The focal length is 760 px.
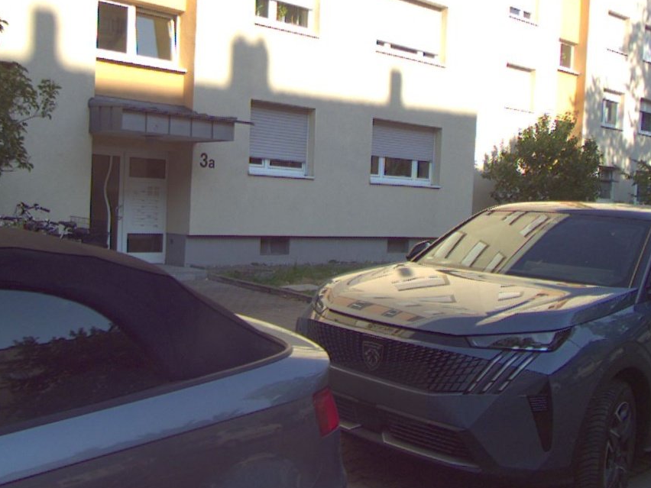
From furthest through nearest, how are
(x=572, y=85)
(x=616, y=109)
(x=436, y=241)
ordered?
1. (x=616, y=109)
2. (x=572, y=85)
3. (x=436, y=241)

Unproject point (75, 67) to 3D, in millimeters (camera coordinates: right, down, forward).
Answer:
(-3991, -2716, 11605)

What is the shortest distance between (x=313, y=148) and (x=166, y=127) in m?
4.55

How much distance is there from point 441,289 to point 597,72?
26963mm

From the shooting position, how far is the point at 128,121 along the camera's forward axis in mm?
11164

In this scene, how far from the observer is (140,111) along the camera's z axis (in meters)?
11.3

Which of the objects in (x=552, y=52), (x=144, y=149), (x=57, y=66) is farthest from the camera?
(x=552, y=52)

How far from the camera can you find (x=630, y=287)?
15.0 feet

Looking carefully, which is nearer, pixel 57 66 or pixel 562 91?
pixel 57 66

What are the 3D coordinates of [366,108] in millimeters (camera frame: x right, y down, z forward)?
(815, -2789, 16607)

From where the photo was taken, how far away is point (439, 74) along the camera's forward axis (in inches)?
722

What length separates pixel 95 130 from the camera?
1219 centimetres

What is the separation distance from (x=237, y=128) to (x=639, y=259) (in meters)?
10.1

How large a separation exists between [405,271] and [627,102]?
2874cm

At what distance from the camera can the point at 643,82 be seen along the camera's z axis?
3178 centimetres

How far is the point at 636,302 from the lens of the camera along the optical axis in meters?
4.56

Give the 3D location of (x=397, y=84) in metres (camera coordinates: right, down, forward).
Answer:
(1.53, -3.41, 17.32)

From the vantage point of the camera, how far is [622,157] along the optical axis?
3092 centimetres

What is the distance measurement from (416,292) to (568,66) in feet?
84.9

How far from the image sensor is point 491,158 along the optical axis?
24703mm

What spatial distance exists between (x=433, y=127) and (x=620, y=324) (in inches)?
581

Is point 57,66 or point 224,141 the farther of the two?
point 224,141
